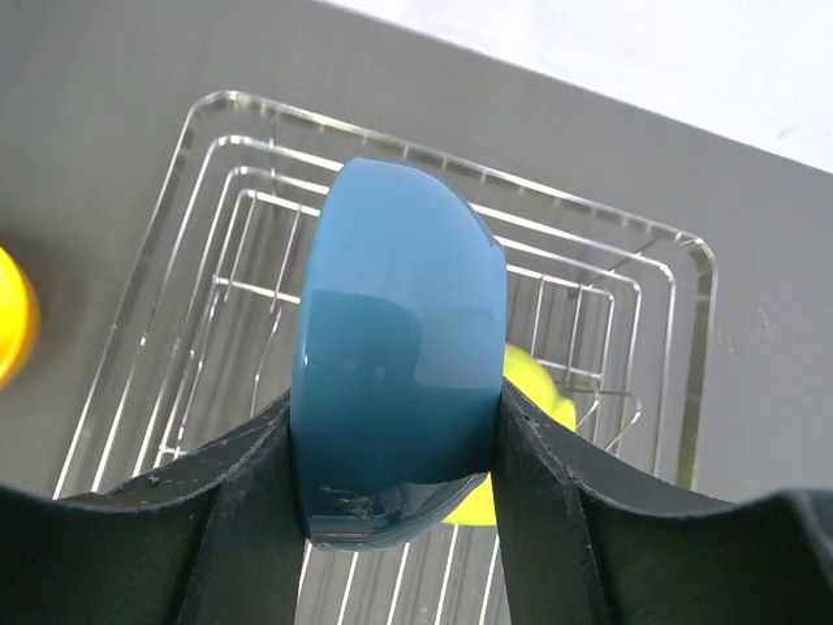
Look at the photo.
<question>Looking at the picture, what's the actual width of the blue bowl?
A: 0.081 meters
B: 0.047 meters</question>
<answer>B</answer>
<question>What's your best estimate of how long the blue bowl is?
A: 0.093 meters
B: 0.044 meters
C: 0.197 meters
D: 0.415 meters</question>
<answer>A</answer>
